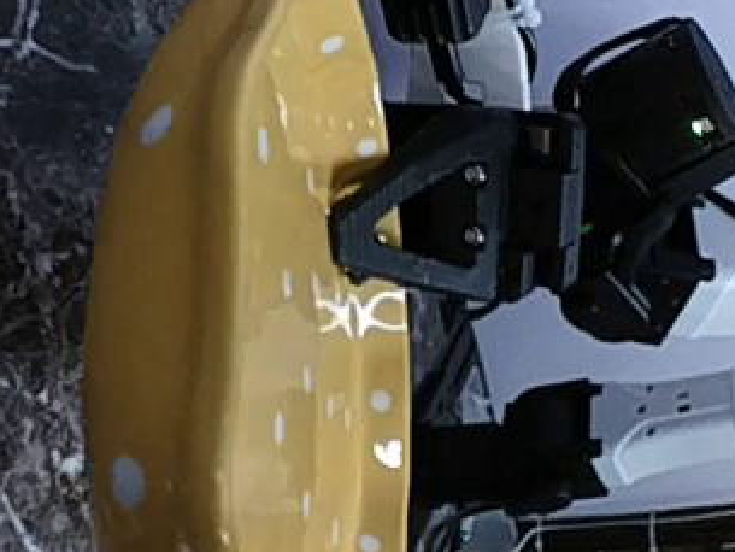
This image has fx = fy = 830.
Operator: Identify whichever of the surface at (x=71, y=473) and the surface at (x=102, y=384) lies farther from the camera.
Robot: The surface at (x=71, y=473).
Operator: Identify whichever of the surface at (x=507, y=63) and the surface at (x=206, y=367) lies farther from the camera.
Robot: The surface at (x=507, y=63).
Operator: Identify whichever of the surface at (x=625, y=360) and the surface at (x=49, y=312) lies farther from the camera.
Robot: The surface at (x=625, y=360).
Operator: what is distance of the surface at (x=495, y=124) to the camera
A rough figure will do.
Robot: Around 0.27 meters.
